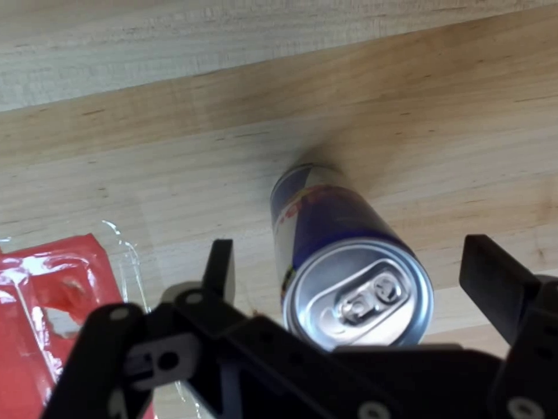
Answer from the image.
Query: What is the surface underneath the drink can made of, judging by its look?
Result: The can is standing on a surface that looks like light-coloured wood.
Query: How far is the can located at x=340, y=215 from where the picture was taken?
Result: 0.166m
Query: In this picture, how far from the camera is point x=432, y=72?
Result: 0.242m
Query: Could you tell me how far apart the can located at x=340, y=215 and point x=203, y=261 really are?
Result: 0.127m
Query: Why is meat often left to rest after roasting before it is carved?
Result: Resting helps the meat hold on to its juices when it is cut.
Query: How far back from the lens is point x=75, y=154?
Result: 0.244m
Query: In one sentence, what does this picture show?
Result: It shows a black gripper positioned around a blue and silver drink can on a wooden surface, with a red plastic-wrapped item to the left.
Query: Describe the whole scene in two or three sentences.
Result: A blue and silver drink can stands on a pale wooden surface, seen from above with its pull tab visible. The black jaws of a gripper reach in from the bottom, one on either side of the can. At the lower left is a red item in shiny clear plastic wrapping.
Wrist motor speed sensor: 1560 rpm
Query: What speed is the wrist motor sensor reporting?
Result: 1560 rpm
